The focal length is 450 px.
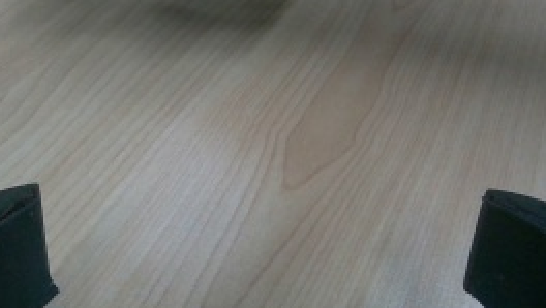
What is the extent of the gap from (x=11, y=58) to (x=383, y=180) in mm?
176

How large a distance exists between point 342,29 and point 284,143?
82mm

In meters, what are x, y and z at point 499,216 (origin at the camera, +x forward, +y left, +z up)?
(0.088, -0.041, -0.012)

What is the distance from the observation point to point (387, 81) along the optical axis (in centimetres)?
20.0

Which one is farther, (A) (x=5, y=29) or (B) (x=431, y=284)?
(A) (x=5, y=29)

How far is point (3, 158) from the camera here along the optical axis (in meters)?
0.160

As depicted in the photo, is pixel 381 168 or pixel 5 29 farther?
pixel 5 29

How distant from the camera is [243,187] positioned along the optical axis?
0.514ft

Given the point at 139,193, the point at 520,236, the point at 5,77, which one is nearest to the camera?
the point at 520,236

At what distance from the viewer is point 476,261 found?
0.309 ft

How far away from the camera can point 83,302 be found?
123 mm

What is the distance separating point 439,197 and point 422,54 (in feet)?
0.266

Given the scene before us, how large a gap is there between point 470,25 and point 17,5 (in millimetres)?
232

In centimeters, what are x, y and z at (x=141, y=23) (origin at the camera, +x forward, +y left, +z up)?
(22.5, 6.6, 6.6)

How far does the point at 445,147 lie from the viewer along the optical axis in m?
0.175

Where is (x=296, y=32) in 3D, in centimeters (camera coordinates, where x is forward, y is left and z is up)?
(22.4, -1.0, 5.8)

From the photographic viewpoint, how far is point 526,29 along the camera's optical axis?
0.230 meters

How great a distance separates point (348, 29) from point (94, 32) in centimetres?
12.4

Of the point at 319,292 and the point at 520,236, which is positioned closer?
the point at 520,236

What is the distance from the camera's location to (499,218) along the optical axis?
0.288 ft

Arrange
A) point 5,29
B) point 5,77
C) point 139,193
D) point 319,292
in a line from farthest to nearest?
point 5,29
point 5,77
point 139,193
point 319,292

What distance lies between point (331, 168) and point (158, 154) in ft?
0.210

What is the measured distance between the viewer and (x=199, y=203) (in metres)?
0.151
